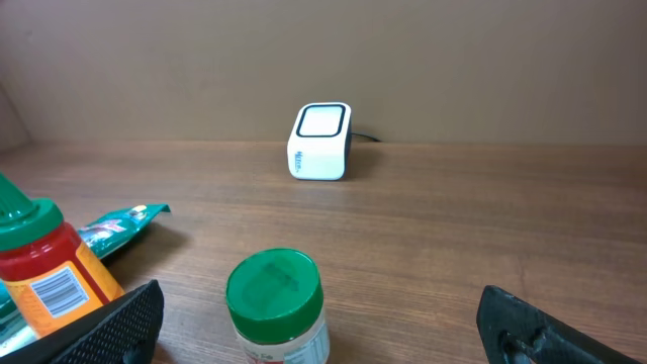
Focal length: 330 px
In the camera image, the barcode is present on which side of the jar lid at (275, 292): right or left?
left
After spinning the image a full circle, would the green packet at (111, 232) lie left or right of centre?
left
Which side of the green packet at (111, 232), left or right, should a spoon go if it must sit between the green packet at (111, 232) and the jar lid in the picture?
right
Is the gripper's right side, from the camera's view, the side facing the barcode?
no
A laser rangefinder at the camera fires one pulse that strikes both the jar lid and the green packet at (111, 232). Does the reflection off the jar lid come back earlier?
yes
